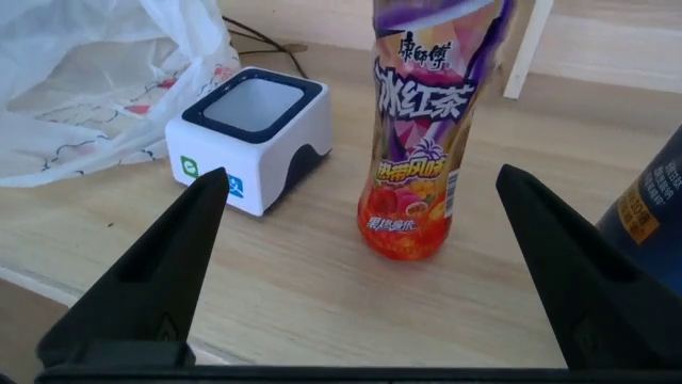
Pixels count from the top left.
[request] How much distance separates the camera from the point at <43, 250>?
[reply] Roughly 24.6 centimetres
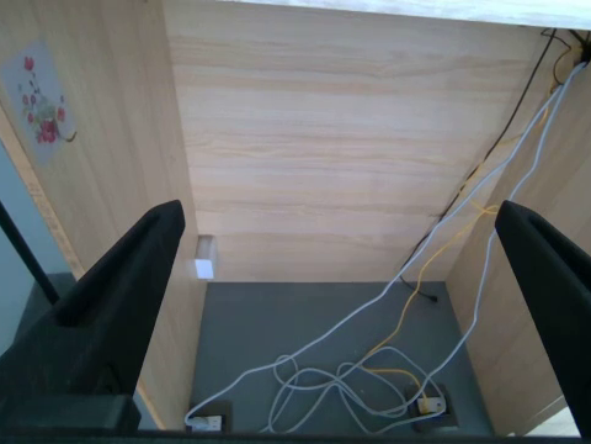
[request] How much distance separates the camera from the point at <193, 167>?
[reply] Roughly 86.8 centimetres
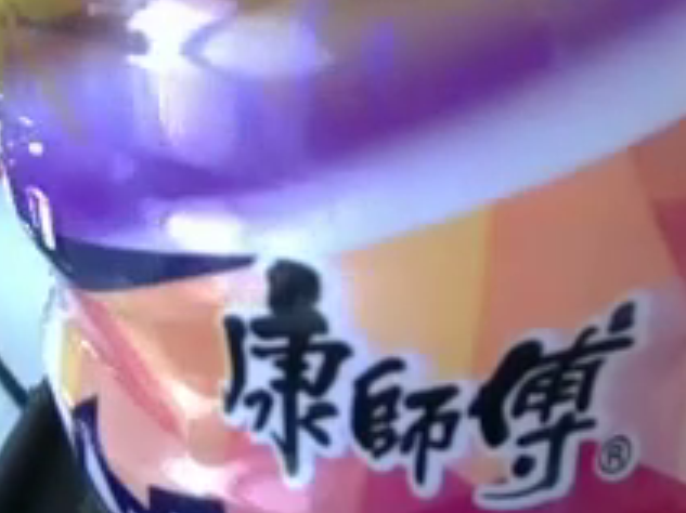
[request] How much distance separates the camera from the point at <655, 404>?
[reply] Roughly 7.0 centimetres
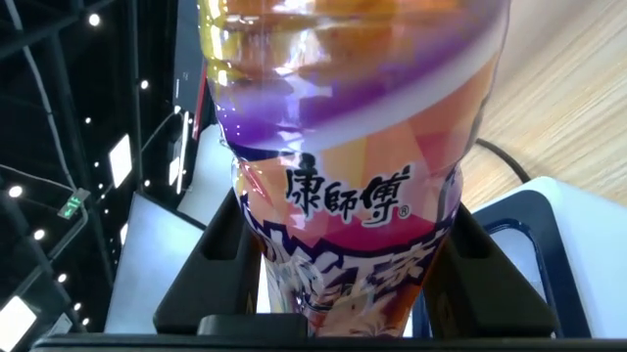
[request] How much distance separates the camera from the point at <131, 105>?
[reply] Roughly 369.9 centimetres
